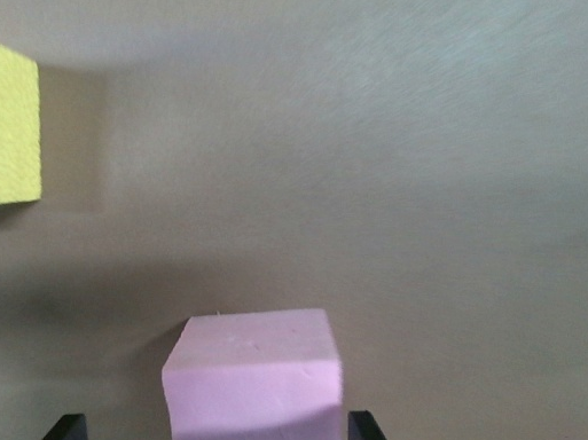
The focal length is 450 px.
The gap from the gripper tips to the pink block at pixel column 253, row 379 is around 0.022 m.
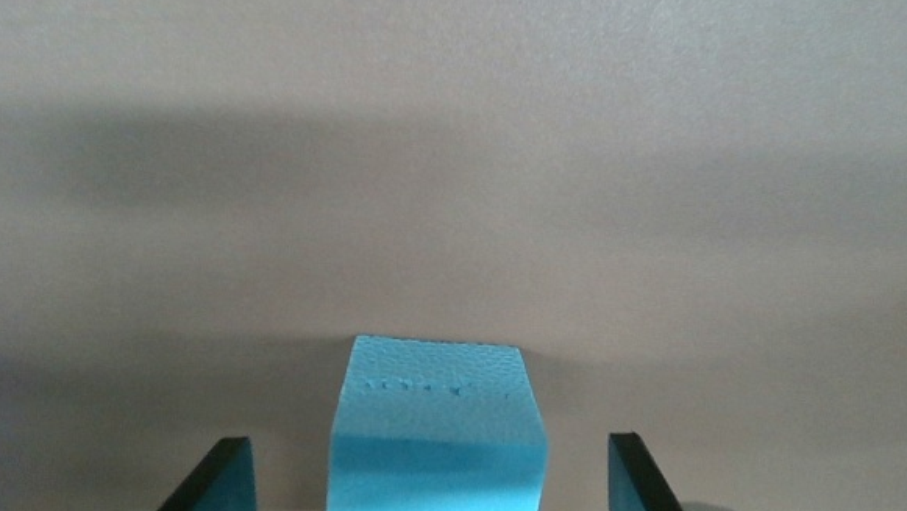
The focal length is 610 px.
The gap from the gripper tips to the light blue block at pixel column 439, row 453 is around 0.007 m.
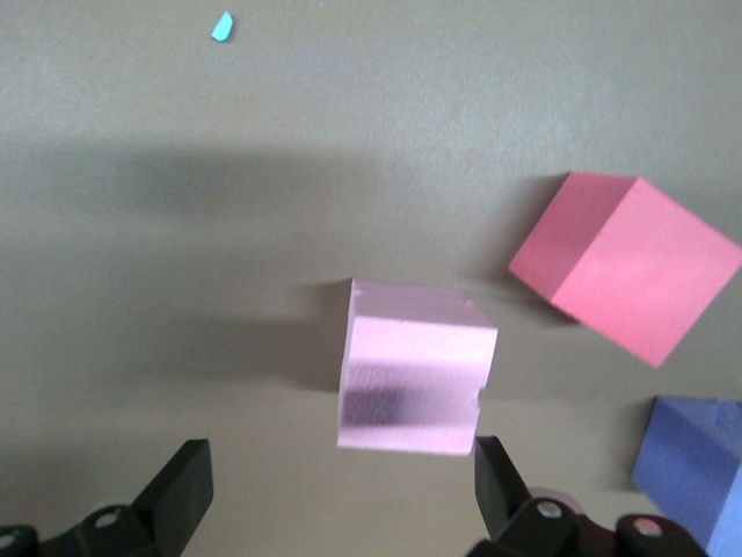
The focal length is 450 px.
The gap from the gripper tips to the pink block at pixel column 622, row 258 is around 0.133 m.
